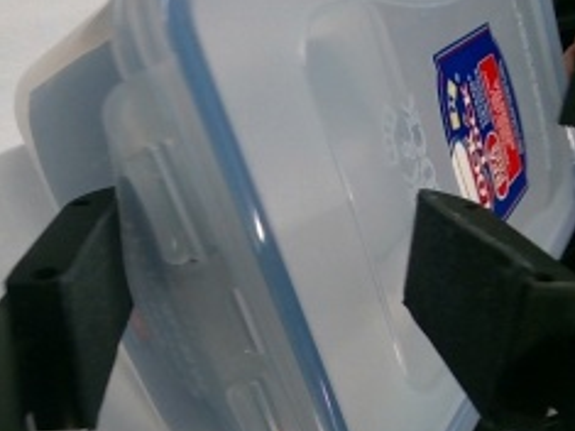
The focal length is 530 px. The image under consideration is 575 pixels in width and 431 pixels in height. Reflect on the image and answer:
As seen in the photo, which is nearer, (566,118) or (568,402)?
(568,402)

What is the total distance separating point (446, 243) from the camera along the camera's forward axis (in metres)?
0.098

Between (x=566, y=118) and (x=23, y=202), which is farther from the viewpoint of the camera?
(x=566, y=118)

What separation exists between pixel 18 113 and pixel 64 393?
0.095 metres

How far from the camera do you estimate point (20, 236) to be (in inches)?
5.30

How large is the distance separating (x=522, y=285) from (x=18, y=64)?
5.66 inches

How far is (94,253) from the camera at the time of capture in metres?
0.082

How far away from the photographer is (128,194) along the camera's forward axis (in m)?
0.097

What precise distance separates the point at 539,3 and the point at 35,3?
0.191 meters

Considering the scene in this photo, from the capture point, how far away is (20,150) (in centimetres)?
14.2

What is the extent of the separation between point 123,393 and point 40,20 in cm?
11.5

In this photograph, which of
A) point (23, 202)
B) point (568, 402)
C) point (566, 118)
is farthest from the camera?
point (566, 118)

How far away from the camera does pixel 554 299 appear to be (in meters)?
0.077

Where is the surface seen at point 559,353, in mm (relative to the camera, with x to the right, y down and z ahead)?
(38, 20, 79)

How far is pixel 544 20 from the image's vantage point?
230mm

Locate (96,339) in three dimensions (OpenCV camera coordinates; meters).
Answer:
(-0.030, 0.019, 0.080)

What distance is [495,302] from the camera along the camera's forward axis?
0.269ft

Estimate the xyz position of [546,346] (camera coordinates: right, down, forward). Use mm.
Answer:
(37, 19, 78)

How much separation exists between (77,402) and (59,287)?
1.8 centimetres

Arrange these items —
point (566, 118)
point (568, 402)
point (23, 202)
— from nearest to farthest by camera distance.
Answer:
1. point (568, 402)
2. point (23, 202)
3. point (566, 118)

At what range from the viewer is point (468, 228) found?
0.093 m

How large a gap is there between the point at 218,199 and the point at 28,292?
33mm
